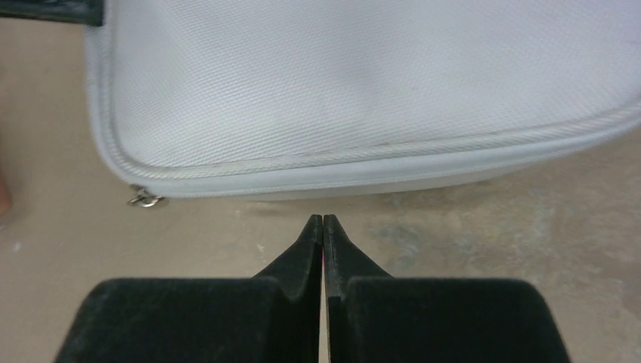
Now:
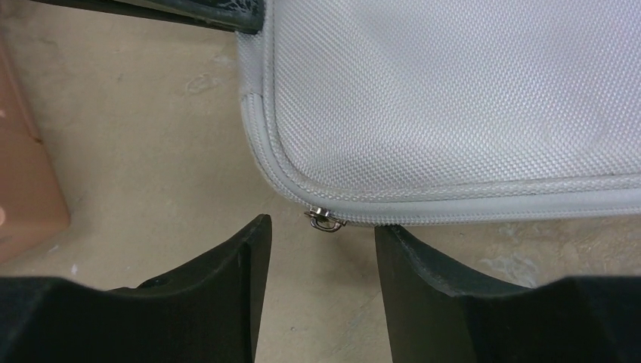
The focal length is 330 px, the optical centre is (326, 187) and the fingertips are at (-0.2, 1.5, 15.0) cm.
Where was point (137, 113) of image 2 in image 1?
[63, 102]
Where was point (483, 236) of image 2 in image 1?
[370, 207]
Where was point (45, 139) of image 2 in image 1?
out of view
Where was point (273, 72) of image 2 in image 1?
[112, 62]
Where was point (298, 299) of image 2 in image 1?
[204, 267]
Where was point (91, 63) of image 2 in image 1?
[22, 57]
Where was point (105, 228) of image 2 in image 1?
[41, 209]
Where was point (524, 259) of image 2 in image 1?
[409, 228]
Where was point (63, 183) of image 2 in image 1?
[5, 169]
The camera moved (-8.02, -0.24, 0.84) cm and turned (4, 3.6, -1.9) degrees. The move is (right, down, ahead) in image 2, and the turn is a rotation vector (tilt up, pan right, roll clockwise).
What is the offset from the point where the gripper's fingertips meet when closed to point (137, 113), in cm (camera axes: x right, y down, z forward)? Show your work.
Same point in image 1: (63, 102)
Lens distortion: small
Corrected for the turn = (63, 102) rotated by (-4, -3.6, 1.9) degrees = (35, 113)
Shift in x = 35 - 137 = -102 px
Pixels from centre = 35 - 326 = -291 px
Depth = (focal length × move right - pixels from centre × move ahead) / shift = (330 × (-8.02) - (-291) × 0.84) / (-102) = (-2646.6 - (-244.44)) / (-102) = -2402.16 / (-102) = 23.6 cm
Right of the camera ≈ -13.7 cm
Down from the camera ≈ -5.4 cm
Offset = (right, down, depth) - fingertips = (-13.7, -5.4, 23.6) - (-0.2, 1.5, 15.0) = (-13.5, -6.9, 8.6) cm
Is that point where the fingertips would close? no
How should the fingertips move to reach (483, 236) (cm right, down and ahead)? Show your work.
Same point in image 1: (370, 207)
Lens distortion: small
Corrected for the turn = (370, 207) rotated by (-4, -3.6, 1.9) degrees = (348, 231)
Shift in x = 348 - 483 = -135 px
Pixels from centre = 348 - 326 = 22 px
Depth = (focal length × move right - pixels from centre × move ahead) / shift = (330 × (-8.02) - 22 × 0.84) / (-135) = (-2646.6 - 18.48) / (-135) = -2665.08 / (-135) = 19.7 cm
Right of the camera = (x - centre x) × depth / focal length = (483 - 326) × 19.7 / 330 = 9.4 cm
Down from the camera = (y - centre y) × depth / focal length = (236 - 187) × 19.7 / 330 = 2.9 cm
Offset = (right, down, depth) - fingertips = (9.4, 2.9, 19.7) - (-0.2, 1.5, 15.0) = (9.6, 1.4, 4.7) cm
Is that point where the fingertips would close? no
